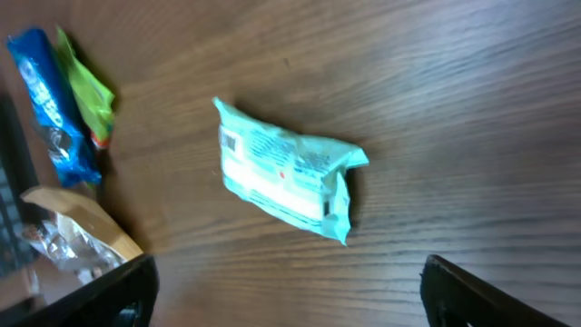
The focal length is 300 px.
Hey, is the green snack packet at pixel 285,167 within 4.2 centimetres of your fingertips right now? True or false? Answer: False
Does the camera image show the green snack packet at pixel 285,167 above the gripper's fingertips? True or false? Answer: True
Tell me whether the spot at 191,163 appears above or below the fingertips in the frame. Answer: Above
